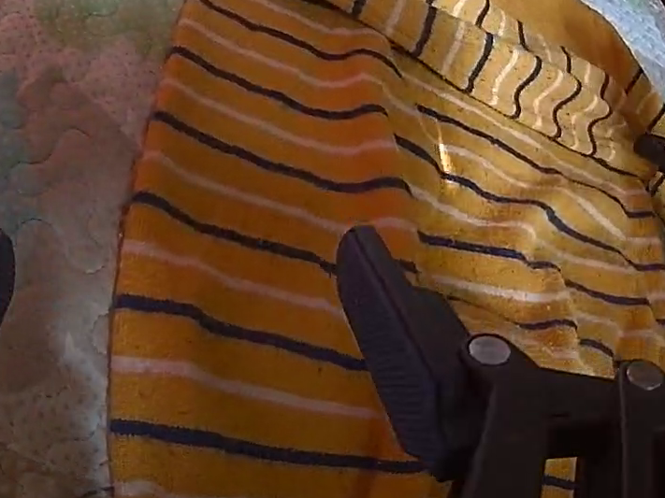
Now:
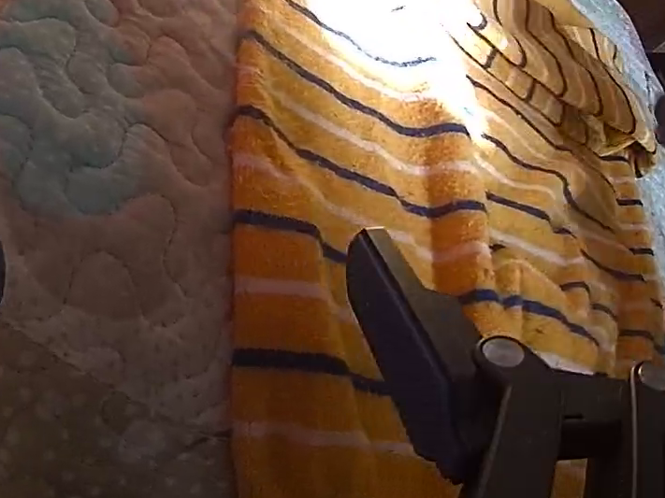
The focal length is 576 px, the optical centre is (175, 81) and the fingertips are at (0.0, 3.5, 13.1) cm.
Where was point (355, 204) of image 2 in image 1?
[263, 275]
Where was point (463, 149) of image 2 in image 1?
[399, 204]
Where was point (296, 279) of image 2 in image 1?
[168, 358]
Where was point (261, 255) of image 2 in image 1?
[137, 337]
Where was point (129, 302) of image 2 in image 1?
[14, 377]
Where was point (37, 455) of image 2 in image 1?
out of view
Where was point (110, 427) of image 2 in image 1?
[7, 477]
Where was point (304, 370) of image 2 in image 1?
[171, 441]
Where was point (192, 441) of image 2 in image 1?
[83, 493]
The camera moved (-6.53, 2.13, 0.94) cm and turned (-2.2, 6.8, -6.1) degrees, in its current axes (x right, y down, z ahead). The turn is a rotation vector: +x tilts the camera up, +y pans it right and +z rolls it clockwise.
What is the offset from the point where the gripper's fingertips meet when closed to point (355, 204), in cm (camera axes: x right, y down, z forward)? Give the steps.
Match in image 1: (263, 275)
Lens distortion: small
Without the rotation = (263, 275) rotated by (2.2, -6.8, 6.1) degrees = (174, 254)
Parallax in x = 174 - 355 = -181 px
Pixels from centre = 174 - 175 = -1 px
Depth = (focal length * move right - pixels from centre * move ahead) / parallax = (576 * (-6.53) - (-1) * 0.94) / (-181) = (-3761.28 - (-0.94)) / (-181) = -3760.34 / (-181) = 20.8 cm
Right of the camera: about 6.9 cm
Down from the camera: about 4.7 cm
Offset = (right, down, depth) - fingertips = (6.9, 4.7, 20.8) - (0.0, 3.5, 13.1) = (6.9, 1.2, 7.7) cm
Between the fingers? no
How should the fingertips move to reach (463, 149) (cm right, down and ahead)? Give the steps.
Match in image 1: (399, 204)
Lens distortion: too large to triangulate
Estimated depth: about 22.9 cm
Right of the camera: about 12.7 cm
Down from the camera: about 3.0 cm
Offset = (right, down, depth) - fingertips = (12.7, 3.0, 22.9) - (0.0, 3.5, 13.1) = (12.7, -0.5, 9.8) cm
Between the fingers? no
